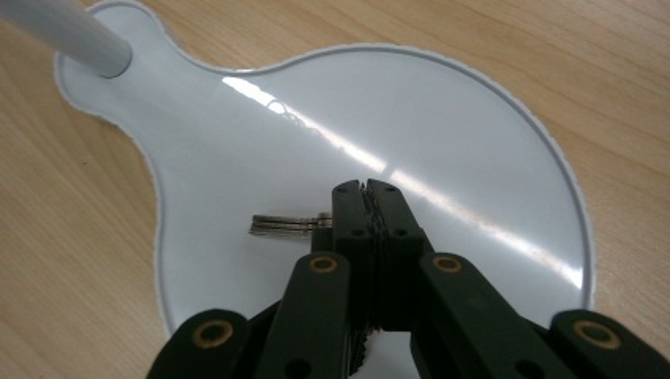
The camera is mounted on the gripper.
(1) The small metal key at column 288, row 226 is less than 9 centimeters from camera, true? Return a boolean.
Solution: False
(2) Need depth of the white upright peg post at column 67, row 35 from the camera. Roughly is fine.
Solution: 13 centimeters.
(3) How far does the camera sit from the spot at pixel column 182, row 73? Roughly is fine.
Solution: 15 centimeters.
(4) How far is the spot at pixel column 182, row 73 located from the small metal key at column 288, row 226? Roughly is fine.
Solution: 9 centimeters.
